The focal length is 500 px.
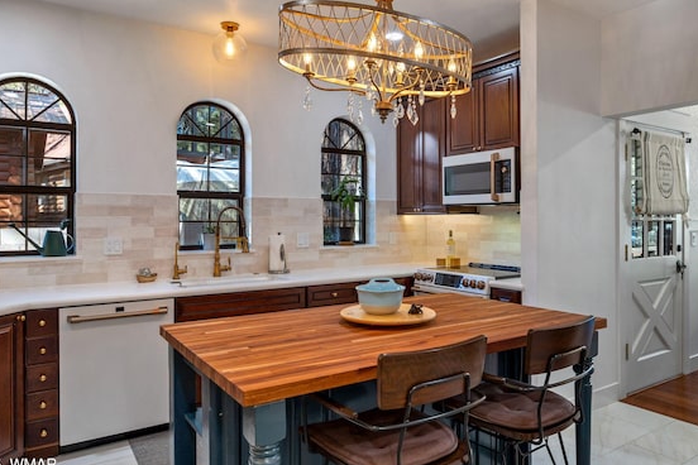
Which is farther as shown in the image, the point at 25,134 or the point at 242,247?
the point at 242,247

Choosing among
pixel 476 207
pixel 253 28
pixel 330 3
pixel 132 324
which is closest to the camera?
pixel 330 3

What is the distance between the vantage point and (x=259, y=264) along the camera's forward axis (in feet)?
13.5

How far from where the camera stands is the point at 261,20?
3609 mm

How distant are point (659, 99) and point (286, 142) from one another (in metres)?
2.77

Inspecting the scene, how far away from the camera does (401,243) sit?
4882 mm

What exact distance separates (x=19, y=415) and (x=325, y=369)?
2214mm

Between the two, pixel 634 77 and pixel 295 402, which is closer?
pixel 295 402

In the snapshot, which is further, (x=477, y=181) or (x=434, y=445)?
(x=477, y=181)

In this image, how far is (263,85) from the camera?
4097 millimetres

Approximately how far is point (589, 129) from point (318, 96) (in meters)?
2.21

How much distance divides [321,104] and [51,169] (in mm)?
2138

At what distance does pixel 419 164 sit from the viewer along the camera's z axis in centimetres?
455

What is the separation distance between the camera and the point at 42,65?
3.31 metres

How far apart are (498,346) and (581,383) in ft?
1.64

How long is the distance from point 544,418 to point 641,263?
258cm

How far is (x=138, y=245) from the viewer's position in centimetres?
362

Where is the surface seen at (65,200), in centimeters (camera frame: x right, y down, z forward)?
(-196, -22, 349)

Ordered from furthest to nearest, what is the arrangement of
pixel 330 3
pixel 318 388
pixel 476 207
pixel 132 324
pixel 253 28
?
1. pixel 476 207
2. pixel 253 28
3. pixel 132 324
4. pixel 330 3
5. pixel 318 388

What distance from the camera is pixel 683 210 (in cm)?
406

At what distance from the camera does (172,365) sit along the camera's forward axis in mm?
2115

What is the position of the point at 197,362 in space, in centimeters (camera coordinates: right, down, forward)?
(-49, 42, 166)

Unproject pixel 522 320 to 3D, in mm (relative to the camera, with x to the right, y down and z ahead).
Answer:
(775, 391, 2222)
